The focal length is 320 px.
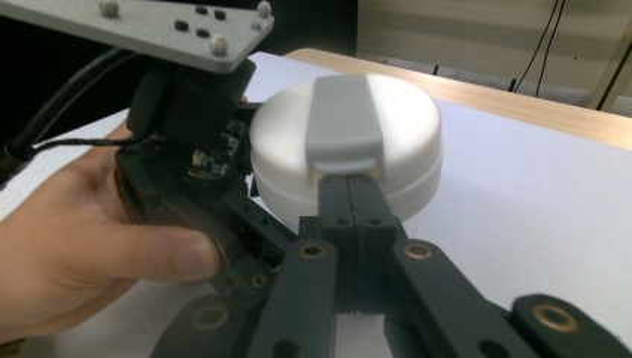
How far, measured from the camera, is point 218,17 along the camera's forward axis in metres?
0.12

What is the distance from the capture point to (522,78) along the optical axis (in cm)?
124.3

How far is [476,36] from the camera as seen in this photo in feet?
4.13

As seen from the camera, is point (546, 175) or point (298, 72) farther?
point (298, 72)

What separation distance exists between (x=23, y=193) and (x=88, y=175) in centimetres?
24.2

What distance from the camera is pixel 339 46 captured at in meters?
1.21

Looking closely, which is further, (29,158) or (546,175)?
(546,175)

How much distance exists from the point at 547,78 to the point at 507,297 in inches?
53.19

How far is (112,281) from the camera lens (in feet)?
0.42

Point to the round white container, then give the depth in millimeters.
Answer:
(346,152), 93 millimeters

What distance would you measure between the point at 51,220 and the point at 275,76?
0.37 metres

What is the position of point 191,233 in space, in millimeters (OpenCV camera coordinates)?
(-42, 18, 111)

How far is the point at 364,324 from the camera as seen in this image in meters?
0.18

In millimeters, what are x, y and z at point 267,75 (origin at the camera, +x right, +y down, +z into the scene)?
(-68, -150, 465)

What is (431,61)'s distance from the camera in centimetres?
142.8

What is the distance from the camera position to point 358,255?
0.256ft

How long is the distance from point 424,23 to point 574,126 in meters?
1.19

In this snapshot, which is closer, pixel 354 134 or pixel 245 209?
pixel 354 134
